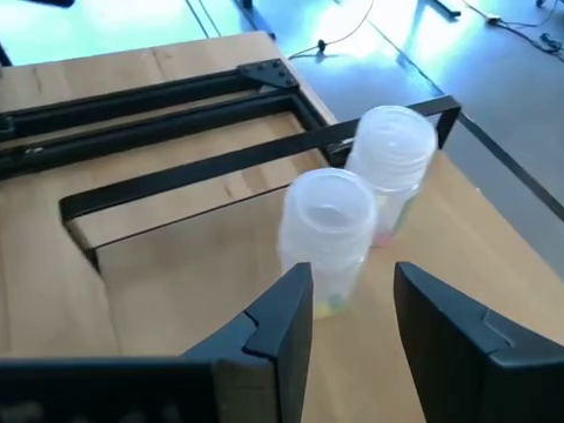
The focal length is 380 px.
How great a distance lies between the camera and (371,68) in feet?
6.833

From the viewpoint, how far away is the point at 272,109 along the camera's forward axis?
18.10 inches

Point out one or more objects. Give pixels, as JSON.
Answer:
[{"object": "shelf", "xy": [222, 158]}]

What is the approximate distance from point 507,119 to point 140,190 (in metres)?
2.175

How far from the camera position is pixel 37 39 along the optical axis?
200.8 centimetres

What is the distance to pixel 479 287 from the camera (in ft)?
0.563

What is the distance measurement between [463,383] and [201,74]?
500 millimetres

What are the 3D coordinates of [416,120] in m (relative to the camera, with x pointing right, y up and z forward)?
(0.057, 0.038, 0.154)

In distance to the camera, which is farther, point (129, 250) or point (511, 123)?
point (511, 123)

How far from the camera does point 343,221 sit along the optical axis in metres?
0.117

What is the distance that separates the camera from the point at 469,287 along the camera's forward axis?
0.172 meters

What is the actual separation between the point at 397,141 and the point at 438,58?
7.906ft

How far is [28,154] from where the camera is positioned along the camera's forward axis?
0.385m

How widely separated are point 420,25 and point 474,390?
2.833 metres

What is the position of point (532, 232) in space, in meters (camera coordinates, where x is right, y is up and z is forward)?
(1.024, -0.084, 1.439)

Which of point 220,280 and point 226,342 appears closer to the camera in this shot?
point 226,342

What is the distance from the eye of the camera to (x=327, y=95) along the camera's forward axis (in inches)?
75.26

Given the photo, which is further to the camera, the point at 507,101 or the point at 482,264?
the point at 507,101
